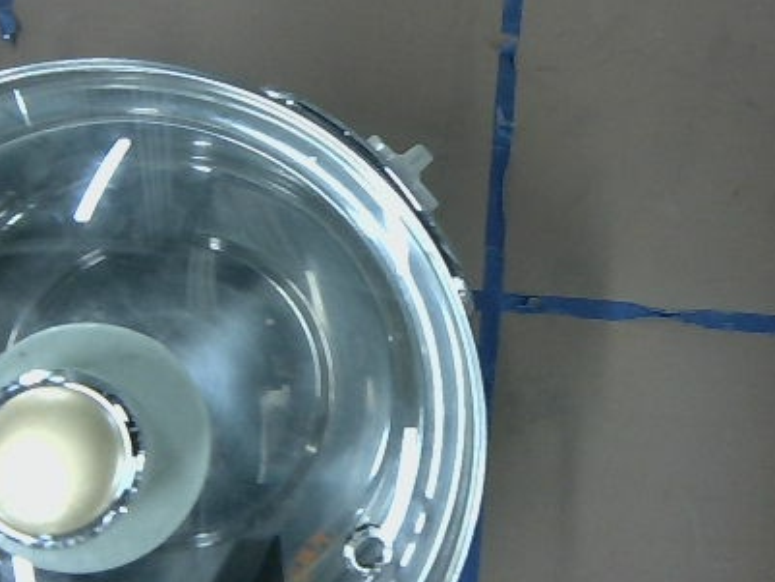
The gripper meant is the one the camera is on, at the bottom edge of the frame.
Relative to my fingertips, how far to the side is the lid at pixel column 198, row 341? left 13.5 centimeters
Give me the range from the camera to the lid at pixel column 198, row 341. about 38.3 centimeters
